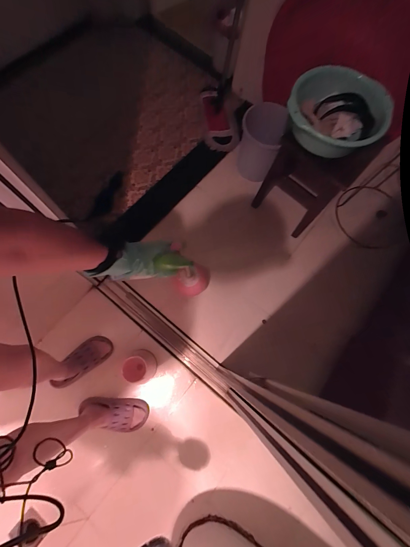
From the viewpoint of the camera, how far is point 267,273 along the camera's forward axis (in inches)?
47.12

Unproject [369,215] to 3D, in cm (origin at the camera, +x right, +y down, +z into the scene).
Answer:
(95.2, -33.4, 148.8)

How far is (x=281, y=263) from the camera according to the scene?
47.64 inches

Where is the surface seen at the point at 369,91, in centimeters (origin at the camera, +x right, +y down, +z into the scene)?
(53.4, -59.2, 83.4)

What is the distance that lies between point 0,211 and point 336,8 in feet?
4.17

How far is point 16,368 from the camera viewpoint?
59.7 centimetres

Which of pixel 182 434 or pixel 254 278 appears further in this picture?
pixel 254 278

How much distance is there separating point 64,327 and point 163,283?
1.596 ft

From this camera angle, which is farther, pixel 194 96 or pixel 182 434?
pixel 194 96

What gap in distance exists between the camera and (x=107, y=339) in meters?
1.09

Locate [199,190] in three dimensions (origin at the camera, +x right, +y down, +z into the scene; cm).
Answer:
(-3.1, -43.7, 135.6)

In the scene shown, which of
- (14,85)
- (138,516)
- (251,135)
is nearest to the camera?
(138,516)

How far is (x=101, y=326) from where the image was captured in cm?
114.2

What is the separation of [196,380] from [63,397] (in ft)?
1.77

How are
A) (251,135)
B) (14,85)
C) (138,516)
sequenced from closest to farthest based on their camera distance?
(138,516) → (251,135) → (14,85)

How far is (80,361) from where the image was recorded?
1.01 metres

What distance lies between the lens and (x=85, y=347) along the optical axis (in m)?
1.04

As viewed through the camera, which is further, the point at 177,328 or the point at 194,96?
the point at 194,96

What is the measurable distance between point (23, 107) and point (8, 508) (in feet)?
6.22

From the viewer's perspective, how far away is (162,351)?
110.3 centimetres

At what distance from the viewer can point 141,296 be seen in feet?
3.71

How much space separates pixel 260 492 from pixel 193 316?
0.71 metres

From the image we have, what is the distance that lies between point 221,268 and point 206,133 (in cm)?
79.4
